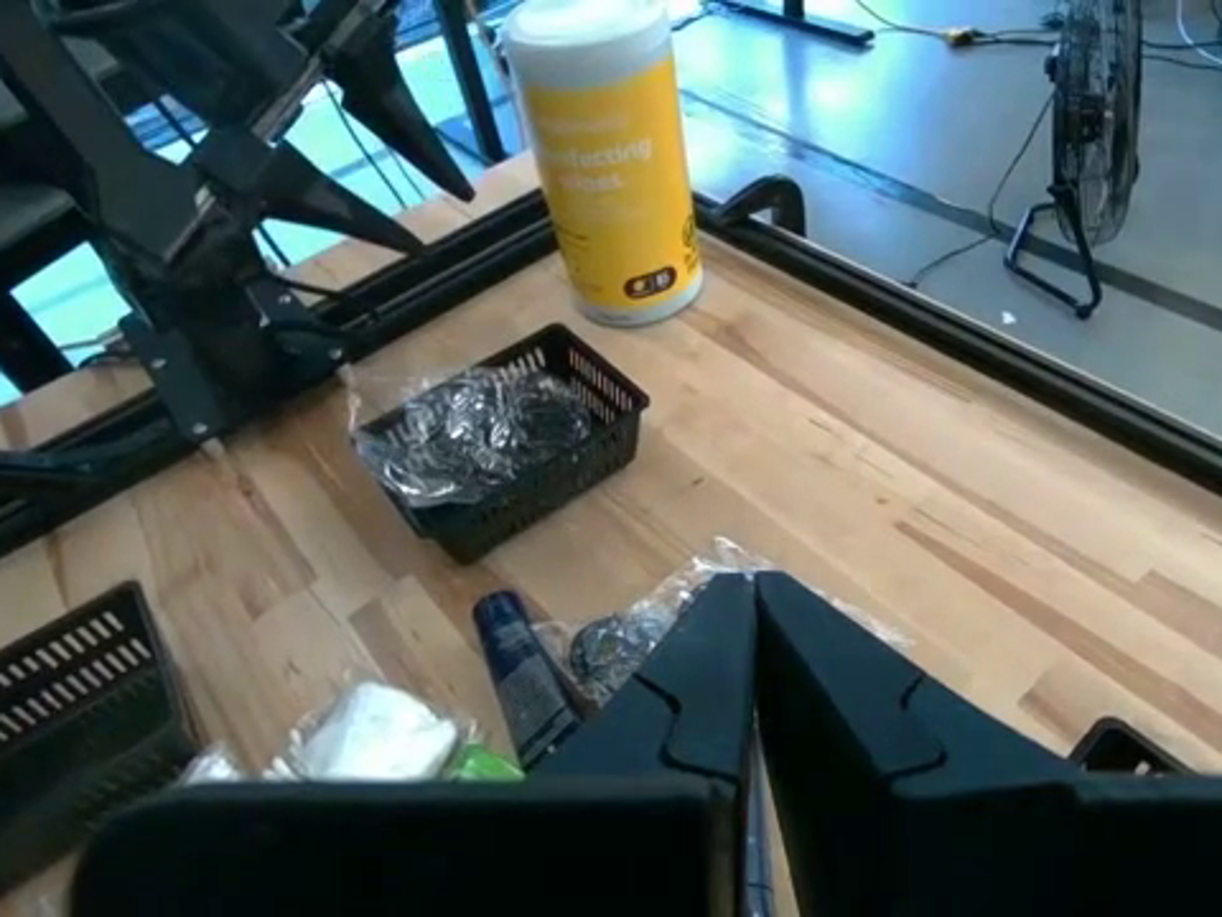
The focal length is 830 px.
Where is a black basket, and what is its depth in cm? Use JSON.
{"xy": [1, 762], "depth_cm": 43.6}
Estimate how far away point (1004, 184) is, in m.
2.339
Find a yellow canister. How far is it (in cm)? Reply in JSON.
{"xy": [591, 47], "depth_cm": 49.1}
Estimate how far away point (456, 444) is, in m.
0.492
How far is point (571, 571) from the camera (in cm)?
48.5
